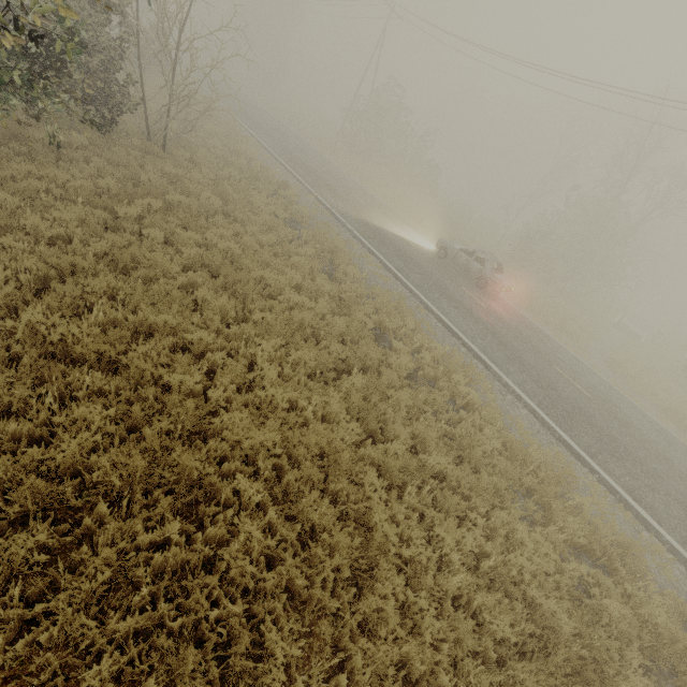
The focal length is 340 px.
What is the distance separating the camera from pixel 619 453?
9.53 metres

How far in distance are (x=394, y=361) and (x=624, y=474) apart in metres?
6.62

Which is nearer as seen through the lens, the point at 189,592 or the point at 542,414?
the point at 189,592

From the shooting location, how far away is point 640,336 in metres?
27.2

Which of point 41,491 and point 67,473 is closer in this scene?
point 41,491

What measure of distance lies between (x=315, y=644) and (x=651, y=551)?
7.69 meters

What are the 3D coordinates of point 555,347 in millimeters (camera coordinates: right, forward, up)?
(9022, 14617, -160)

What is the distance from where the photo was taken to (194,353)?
20.9 feet

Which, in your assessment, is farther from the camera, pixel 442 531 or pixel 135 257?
pixel 135 257

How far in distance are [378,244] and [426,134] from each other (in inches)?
920

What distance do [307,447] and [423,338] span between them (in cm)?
518

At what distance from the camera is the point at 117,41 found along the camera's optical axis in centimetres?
1045

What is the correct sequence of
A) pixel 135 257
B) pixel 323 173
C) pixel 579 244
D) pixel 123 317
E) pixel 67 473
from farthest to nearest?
pixel 579 244
pixel 323 173
pixel 135 257
pixel 123 317
pixel 67 473

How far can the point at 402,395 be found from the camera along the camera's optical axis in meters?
7.02

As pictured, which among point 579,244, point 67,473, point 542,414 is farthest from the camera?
point 579,244

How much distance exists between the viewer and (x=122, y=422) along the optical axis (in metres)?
4.37

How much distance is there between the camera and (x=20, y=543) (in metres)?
3.25

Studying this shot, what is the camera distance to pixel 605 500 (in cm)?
766

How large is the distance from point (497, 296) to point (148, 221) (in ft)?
49.7

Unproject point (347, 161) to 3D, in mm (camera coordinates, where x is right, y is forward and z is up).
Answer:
(326, 29797, 15783)
